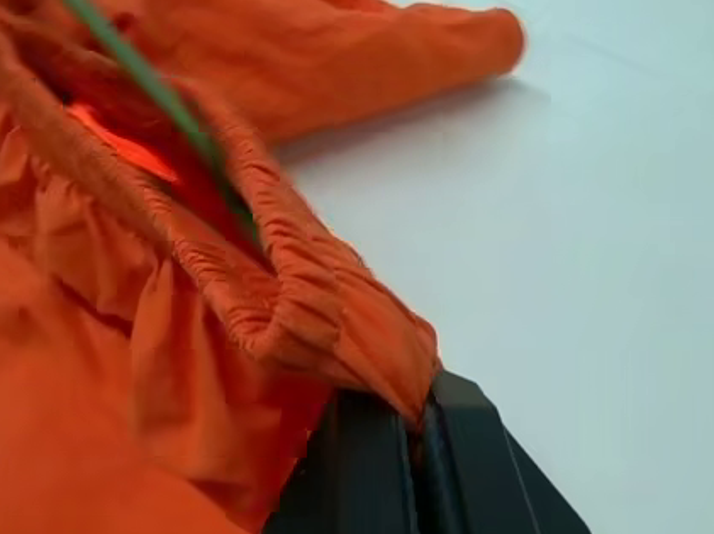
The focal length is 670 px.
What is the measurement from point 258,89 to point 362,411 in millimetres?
176

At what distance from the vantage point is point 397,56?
23.9 centimetres

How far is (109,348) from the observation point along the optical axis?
0.578 feet

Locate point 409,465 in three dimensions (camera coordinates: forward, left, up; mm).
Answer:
(69, -6, -21)

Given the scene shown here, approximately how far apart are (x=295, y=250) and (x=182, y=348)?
53 millimetres

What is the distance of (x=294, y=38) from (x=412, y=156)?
0.207 feet

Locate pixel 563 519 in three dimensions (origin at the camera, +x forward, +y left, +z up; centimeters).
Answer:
(6.5, -2.0, -2.5)

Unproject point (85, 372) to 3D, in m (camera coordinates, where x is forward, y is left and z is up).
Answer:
(0.173, 0.072, -0.028)

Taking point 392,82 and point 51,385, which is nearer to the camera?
point 51,385

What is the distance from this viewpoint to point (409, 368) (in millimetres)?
76

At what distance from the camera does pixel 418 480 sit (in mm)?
69

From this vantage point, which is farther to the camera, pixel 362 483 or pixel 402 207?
pixel 402 207

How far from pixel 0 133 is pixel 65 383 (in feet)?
0.24

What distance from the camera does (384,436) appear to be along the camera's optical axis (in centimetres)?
7.0

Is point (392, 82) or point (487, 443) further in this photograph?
point (392, 82)

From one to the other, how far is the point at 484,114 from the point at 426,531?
0.23 m

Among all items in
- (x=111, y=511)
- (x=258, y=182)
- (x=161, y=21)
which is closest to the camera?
(x=258, y=182)

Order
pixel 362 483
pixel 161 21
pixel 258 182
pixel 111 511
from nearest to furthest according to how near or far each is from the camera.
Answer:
pixel 362 483 → pixel 258 182 → pixel 111 511 → pixel 161 21

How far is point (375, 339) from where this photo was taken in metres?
0.08

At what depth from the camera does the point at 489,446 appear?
6.9 centimetres

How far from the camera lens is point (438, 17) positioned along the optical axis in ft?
0.81

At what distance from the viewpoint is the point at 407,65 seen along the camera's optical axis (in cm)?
24.1

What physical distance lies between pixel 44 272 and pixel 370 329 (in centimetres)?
13.8
